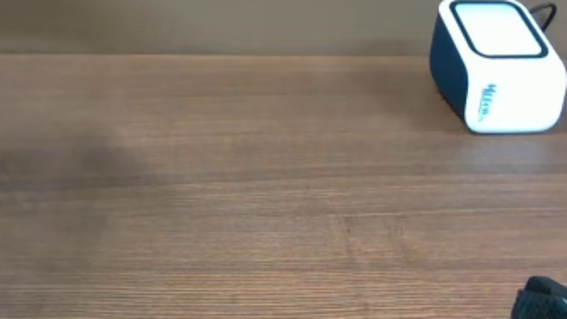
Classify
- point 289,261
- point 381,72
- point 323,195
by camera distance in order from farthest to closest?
point 381,72, point 323,195, point 289,261

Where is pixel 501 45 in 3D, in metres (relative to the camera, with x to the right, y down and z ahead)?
(0.191, -0.101, 0.494)

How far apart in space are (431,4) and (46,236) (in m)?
0.462

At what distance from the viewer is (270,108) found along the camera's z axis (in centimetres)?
51.8

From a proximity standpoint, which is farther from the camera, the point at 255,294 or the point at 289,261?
the point at 289,261

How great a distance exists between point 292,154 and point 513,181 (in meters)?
0.171

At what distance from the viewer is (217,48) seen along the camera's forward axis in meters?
0.618

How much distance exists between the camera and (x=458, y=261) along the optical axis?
36.6 cm

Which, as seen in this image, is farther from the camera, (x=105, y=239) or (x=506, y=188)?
(x=506, y=188)

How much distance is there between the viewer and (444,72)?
52.9 centimetres

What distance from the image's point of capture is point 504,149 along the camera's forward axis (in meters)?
0.482

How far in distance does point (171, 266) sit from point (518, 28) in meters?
0.376

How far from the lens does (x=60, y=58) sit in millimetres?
581

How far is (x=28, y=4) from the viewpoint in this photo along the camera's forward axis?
567 mm

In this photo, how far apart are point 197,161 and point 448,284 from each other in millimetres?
204

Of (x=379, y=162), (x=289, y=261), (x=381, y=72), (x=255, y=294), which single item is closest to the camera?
(x=255, y=294)

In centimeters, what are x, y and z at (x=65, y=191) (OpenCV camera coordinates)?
(-15.8, 2.3, 39.4)

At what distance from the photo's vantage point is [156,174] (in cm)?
42.0

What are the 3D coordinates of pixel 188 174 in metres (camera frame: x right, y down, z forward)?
(-0.073, 0.011, 0.423)

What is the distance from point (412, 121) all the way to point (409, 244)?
0.168 meters

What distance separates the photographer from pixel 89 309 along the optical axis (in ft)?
1.019

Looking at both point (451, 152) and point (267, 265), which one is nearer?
point (267, 265)

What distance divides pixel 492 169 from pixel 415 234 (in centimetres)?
11.2
